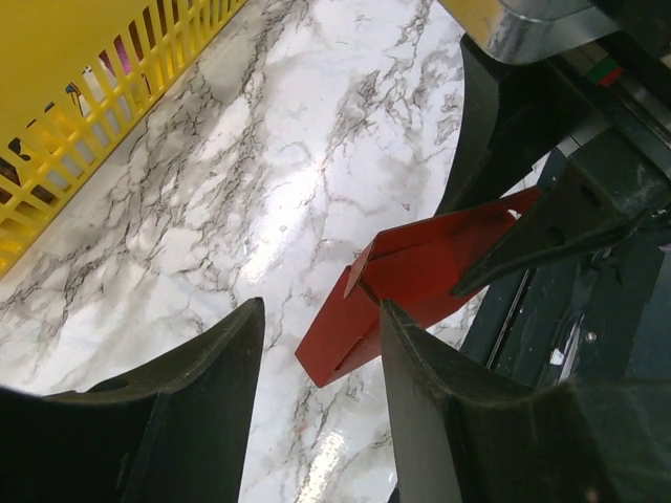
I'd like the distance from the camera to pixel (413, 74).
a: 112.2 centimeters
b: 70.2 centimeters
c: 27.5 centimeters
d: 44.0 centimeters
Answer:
d
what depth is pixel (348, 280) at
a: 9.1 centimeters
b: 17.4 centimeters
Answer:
b
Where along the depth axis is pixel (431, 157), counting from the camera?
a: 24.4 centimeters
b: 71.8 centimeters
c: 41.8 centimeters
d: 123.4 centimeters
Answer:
c
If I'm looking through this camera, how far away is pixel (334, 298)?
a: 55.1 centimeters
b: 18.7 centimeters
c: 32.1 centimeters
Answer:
b
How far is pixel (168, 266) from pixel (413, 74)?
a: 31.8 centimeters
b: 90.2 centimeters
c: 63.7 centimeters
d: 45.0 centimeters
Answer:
a
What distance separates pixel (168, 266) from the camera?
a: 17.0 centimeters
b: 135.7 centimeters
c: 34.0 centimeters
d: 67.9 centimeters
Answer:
c
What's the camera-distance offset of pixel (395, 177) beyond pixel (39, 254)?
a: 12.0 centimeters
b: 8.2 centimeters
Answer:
b
